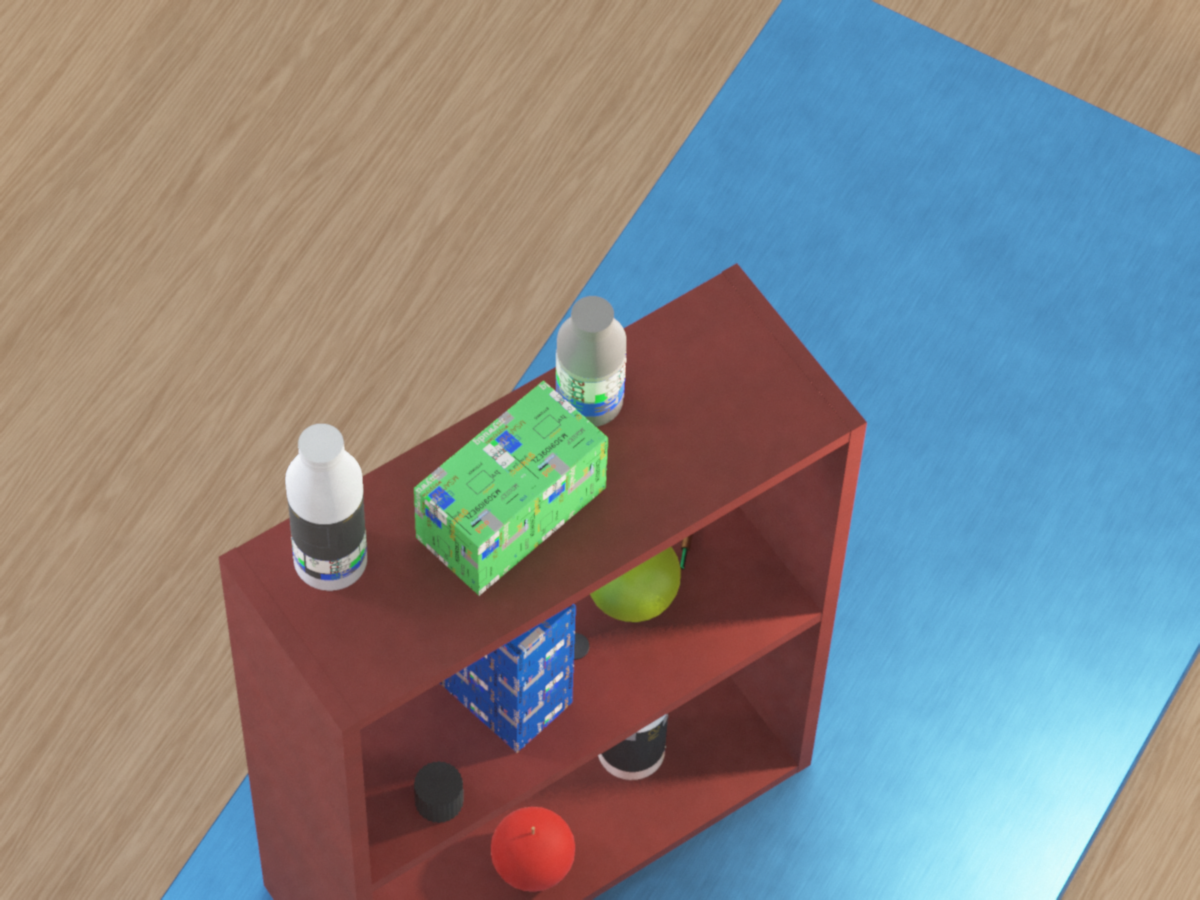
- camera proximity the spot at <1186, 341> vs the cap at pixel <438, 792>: cap at pixel <438, 792>
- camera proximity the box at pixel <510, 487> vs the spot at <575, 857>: box at pixel <510, 487>
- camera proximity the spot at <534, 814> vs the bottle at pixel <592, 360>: bottle at pixel <592, 360>
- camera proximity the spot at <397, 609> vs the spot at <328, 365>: spot at <397, 609>
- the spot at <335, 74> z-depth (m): 4.42
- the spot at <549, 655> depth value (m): 2.83
